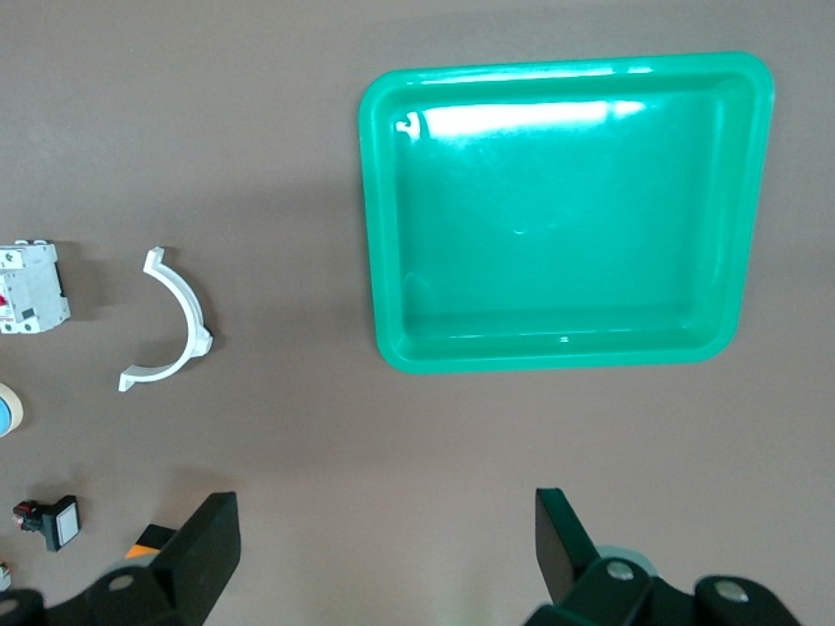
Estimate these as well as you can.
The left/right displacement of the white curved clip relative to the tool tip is 0.199 m to the left.
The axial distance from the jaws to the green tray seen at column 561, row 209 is 0.306 m.
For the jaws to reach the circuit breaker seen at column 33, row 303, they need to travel 0.333 m to the left, 0.037 m up and 0.293 m forward.
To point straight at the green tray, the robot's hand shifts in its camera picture up.
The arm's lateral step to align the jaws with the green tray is 0.141 m to the right.
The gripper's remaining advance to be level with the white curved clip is 0.323 m.
